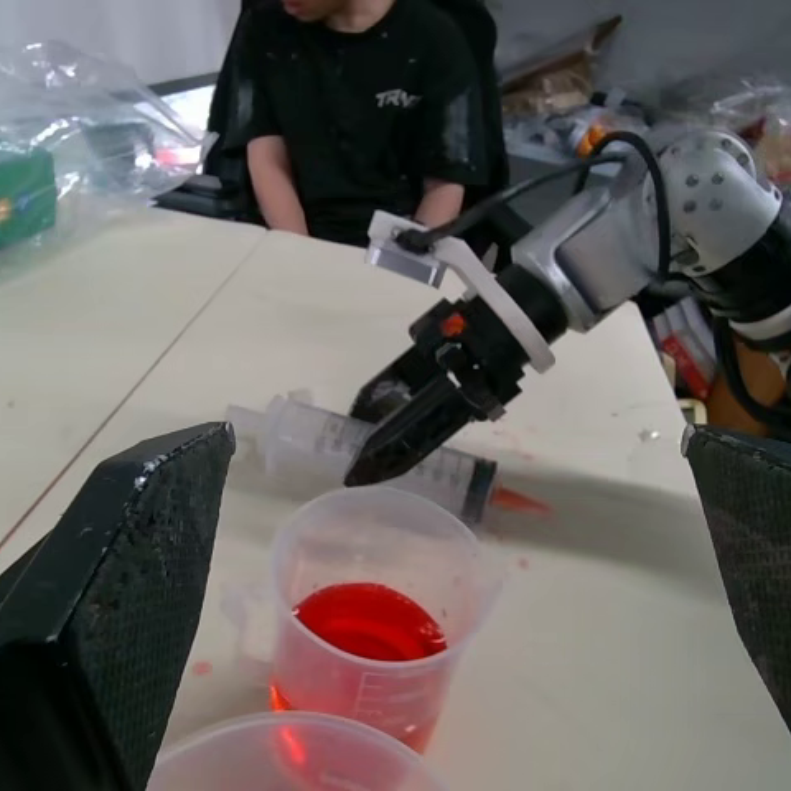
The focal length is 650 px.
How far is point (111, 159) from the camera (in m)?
0.59
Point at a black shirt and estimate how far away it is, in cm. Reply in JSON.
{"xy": [373, 107], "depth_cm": 101.2}
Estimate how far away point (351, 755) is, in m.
0.17
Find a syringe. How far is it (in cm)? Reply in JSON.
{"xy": [304, 440], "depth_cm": 36.0}
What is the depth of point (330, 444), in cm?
35.5
